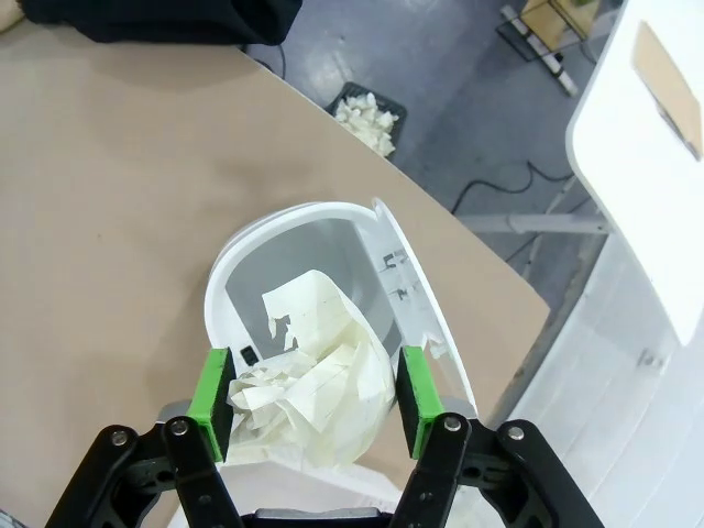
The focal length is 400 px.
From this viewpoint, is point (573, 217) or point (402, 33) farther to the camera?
point (402, 33)

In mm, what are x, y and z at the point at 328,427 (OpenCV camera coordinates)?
(-8, 51, 128)

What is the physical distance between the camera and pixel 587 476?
3.462 feet

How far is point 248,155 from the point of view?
33.1 cm

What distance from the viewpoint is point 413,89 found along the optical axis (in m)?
1.29

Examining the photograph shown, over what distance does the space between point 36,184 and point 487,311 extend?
0.48m

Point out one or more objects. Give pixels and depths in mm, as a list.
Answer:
- desk (100, 165): 292 mm
- open white bin (226, 276): 215 mm
- crumpled paper ball (325, 364): 130 mm

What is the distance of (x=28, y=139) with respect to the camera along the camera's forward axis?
0.863 feet

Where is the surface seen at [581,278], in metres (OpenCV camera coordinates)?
(1.045, 0.014, 1.622)

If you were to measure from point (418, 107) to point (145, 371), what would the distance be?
1260 mm

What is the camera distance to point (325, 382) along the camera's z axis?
5.06 inches

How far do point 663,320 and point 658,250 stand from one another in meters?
0.89

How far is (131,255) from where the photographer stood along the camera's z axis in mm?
312

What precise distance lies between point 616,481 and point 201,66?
144.6 cm

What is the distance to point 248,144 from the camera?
33.0cm

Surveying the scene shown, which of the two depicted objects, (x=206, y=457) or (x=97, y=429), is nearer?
(x=206, y=457)

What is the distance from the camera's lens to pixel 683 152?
1.814 ft

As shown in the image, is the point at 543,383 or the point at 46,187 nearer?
the point at 46,187
